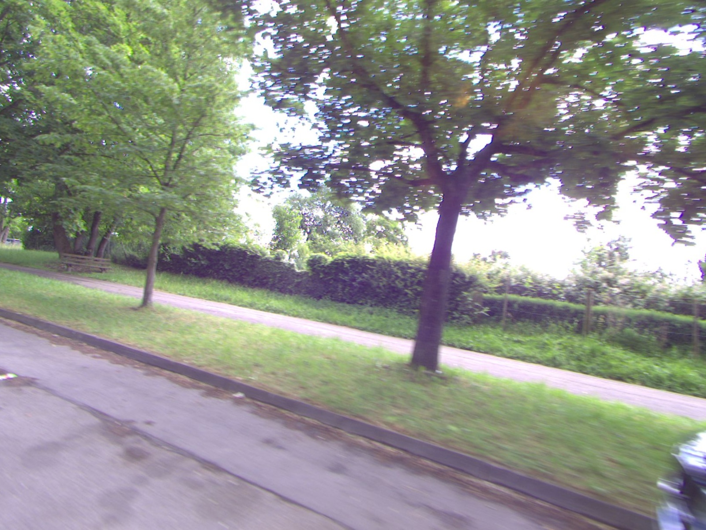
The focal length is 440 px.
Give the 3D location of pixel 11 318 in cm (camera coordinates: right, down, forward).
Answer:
(-579, 87, 758)

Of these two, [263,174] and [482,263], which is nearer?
[263,174]

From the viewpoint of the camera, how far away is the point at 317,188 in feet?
23.9

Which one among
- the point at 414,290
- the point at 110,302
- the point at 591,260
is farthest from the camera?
the point at 591,260

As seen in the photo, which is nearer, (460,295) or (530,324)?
(530,324)

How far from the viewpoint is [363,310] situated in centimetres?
1563

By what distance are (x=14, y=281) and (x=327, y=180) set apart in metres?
9.33

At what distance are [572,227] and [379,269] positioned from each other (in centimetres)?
756

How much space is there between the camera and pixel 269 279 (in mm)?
19508

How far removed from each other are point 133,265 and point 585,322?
2493cm

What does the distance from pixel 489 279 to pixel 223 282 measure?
1260 cm

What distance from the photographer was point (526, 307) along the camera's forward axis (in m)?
13.2

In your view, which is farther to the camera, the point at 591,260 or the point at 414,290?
the point at 591,260

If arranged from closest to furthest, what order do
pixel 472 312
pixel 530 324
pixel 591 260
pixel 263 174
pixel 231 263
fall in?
pixel 263 174 < pixel 530 324 < pixel 472 312 < pixel 591 260 < pixel 231 263

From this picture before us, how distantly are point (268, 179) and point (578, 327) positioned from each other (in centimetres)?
985

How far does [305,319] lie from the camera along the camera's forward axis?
15035 millimetres

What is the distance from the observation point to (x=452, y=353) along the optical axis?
1116cm

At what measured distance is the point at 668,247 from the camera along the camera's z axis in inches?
254

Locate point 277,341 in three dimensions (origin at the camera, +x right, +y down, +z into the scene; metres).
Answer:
(-1.34, 1.33, 7.84)

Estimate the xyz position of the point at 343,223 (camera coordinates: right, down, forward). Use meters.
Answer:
(-0.78, -3.54, 38.79)

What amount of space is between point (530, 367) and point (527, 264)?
892cm

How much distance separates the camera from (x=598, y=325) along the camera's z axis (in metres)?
11.9

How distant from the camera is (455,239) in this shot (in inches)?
253
